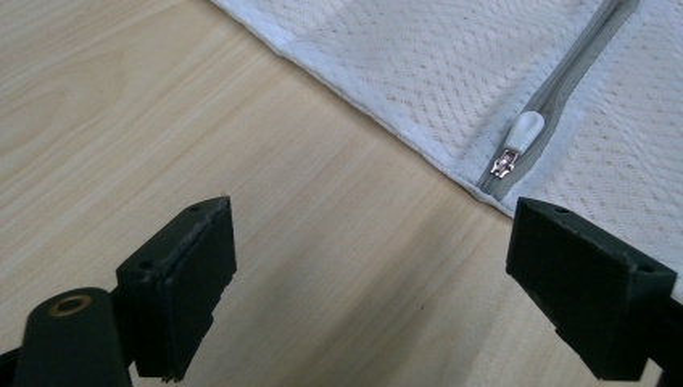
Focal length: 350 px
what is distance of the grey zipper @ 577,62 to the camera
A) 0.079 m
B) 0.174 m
B)
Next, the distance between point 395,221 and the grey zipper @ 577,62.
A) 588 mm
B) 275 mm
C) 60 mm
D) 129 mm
D)
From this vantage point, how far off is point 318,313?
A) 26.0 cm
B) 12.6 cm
B)
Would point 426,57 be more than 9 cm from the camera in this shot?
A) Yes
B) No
A)
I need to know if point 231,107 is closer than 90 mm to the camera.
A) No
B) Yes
A)
